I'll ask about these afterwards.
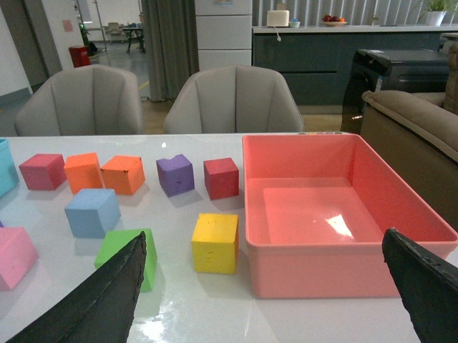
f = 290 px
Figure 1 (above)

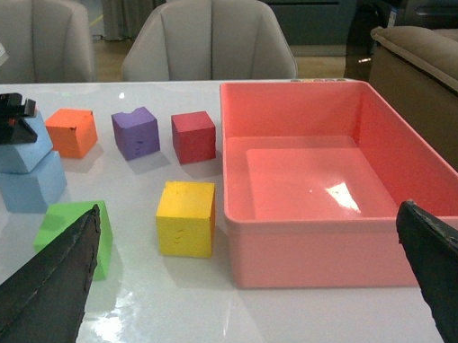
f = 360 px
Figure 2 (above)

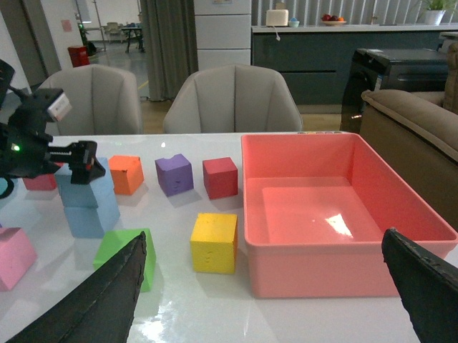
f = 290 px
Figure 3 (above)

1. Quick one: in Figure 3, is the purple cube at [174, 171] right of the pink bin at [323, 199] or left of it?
left
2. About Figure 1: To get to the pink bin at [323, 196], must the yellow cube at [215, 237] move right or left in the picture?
right
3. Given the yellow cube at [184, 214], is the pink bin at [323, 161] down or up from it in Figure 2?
up
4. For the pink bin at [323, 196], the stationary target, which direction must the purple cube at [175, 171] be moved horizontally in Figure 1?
right
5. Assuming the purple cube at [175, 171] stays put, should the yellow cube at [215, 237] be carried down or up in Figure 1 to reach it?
up
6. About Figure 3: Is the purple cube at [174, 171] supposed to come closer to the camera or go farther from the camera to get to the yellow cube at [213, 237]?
closer
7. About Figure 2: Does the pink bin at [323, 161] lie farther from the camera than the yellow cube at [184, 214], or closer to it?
farther
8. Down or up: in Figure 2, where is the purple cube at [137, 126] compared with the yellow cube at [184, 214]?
up
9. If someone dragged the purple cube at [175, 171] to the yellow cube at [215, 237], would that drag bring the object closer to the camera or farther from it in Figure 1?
closer
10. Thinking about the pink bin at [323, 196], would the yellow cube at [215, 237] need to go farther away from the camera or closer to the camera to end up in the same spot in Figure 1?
farther
